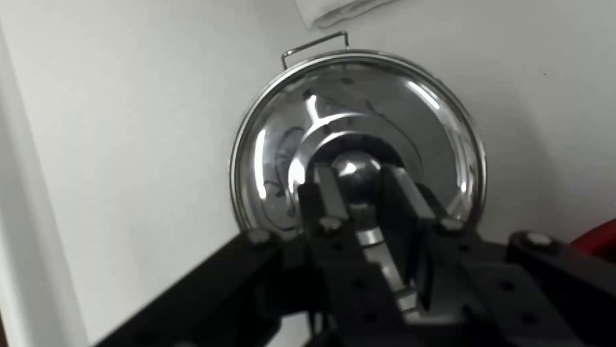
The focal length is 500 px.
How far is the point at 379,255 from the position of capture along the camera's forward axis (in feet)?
0.617

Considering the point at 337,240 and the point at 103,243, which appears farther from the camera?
the point at 103,243

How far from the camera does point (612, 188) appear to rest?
9.99 inches

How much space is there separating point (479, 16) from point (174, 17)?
16.5cm

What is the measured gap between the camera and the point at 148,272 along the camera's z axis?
0.259m

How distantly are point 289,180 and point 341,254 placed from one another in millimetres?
86

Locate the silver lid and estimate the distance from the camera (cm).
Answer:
(358, 105), 20.5 cm

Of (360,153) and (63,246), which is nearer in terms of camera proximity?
(360,153)

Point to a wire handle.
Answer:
(314, 43)

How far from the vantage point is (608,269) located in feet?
0.391

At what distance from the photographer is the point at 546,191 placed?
0.836ft

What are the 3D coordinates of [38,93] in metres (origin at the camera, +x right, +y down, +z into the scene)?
(-0.155, -0.046, 0.271)

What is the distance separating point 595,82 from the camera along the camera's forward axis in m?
0.258

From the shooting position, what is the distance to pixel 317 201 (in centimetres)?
15.1

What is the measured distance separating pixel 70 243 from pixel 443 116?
202 mm

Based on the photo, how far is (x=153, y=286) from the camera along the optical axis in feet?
0.847

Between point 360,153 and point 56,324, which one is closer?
point 360,153

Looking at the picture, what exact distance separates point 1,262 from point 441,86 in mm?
223

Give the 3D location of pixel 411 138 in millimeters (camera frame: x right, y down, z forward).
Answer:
(41, -14, 204)
